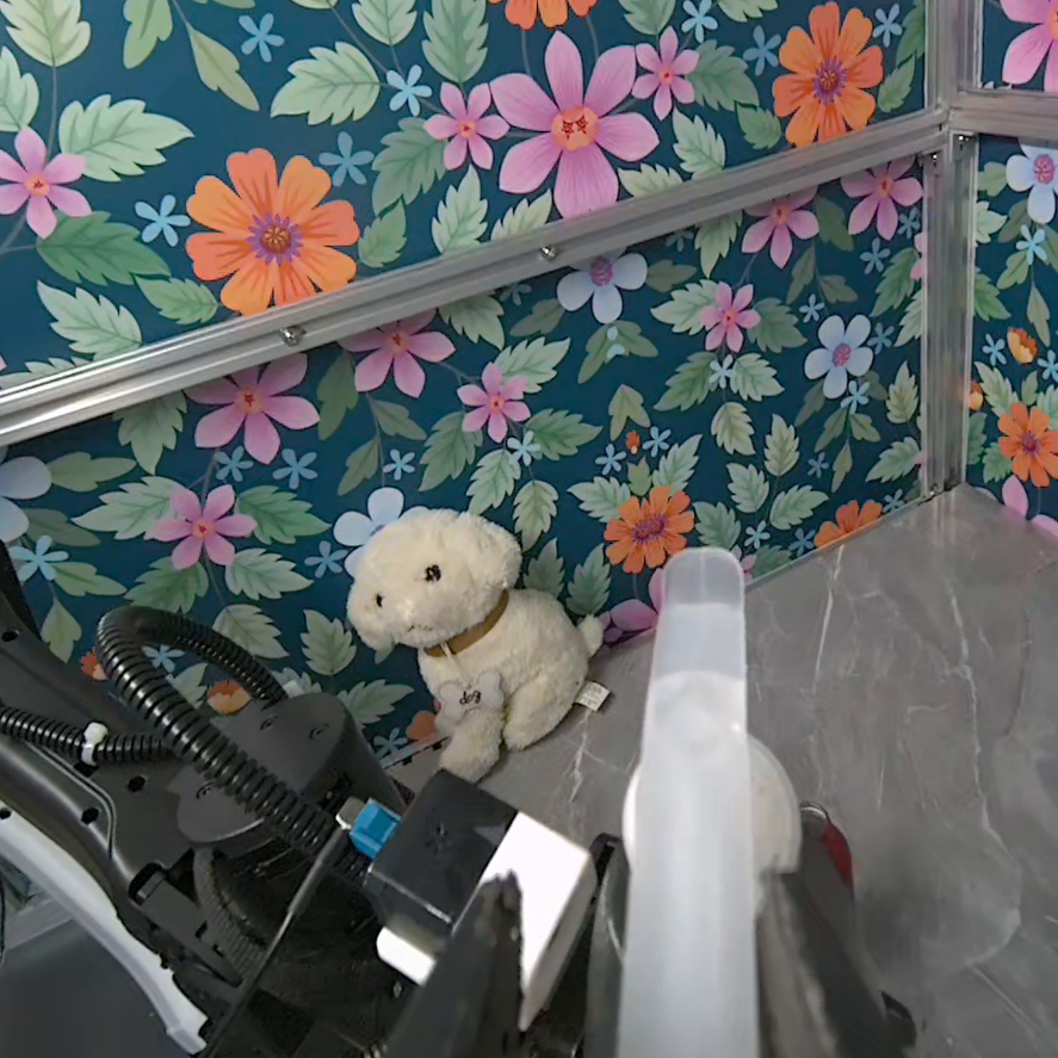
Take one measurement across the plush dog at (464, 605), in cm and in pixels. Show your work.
Real span ≈ 22.4 cm
Endpoints: (405, 514), (548, 733)
Span in pixels = √((548 - 405)² + (733 - 514)²) = 262 px
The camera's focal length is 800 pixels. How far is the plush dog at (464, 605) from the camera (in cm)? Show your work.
Distance = focal length × real span / span in pixels = 800 × 22.4 / 262 = 68.4 cm
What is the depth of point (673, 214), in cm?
70.0
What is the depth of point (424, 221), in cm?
63.8
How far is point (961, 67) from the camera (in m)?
0.76
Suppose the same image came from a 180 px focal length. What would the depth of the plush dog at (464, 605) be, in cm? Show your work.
Distance = focal length × real span / span in pixels = 180 × 22.4 / 262 = 15.4 cm
